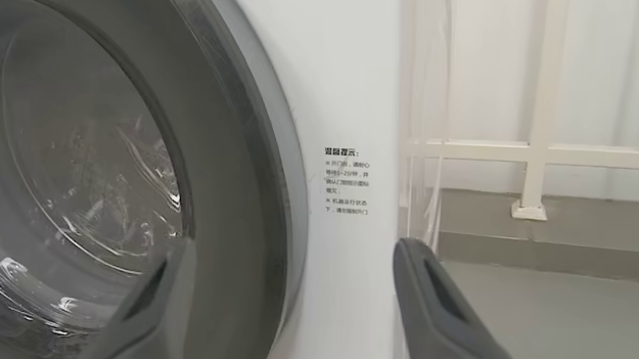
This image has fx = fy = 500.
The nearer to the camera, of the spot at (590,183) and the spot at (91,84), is the spot at (91,84).
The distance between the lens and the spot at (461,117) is 112.4 centimetres.
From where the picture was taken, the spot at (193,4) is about 26.4 centimetres away.
